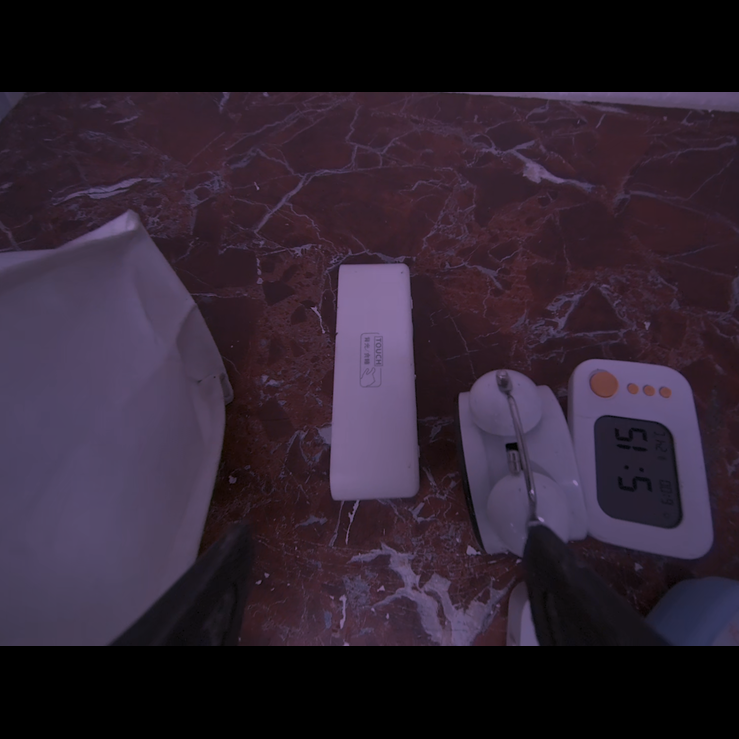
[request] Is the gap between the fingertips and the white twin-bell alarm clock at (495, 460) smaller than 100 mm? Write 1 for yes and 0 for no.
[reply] 1
